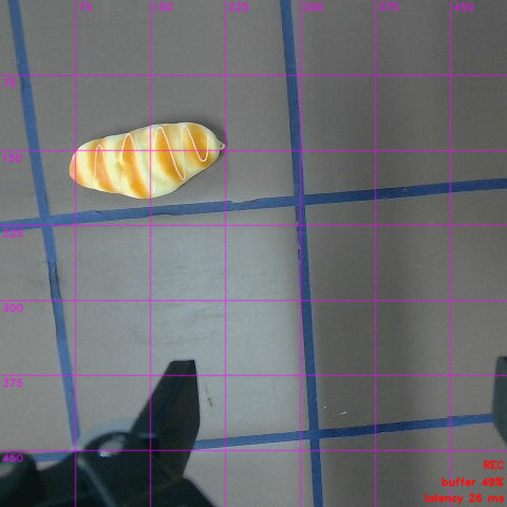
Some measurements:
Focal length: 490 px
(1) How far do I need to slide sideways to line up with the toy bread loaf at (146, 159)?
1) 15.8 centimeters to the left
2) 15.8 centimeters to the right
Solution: 1
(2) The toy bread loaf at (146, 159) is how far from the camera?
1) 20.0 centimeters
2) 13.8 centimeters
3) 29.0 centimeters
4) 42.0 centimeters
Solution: 4
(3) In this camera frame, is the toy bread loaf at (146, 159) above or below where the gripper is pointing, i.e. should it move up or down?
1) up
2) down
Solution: 1
